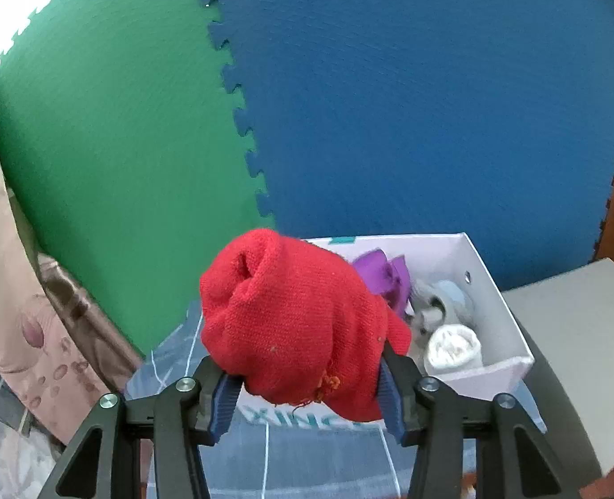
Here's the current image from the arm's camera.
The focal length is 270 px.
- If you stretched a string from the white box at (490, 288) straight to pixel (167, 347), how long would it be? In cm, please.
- Approx. 60.7 cm
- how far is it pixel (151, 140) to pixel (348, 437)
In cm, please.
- Approx. 51.1 cm
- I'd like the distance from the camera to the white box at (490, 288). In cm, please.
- Approx. 25.5 cm
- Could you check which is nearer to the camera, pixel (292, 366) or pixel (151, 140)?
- Pixel (292, 366)
